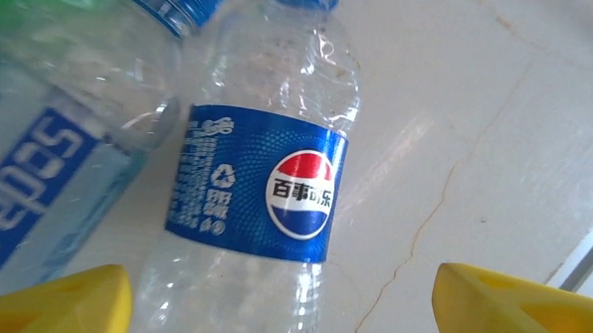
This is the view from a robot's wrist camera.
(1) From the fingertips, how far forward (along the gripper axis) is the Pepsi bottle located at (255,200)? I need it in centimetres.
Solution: 2.2
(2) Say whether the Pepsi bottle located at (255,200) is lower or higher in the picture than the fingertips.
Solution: higher
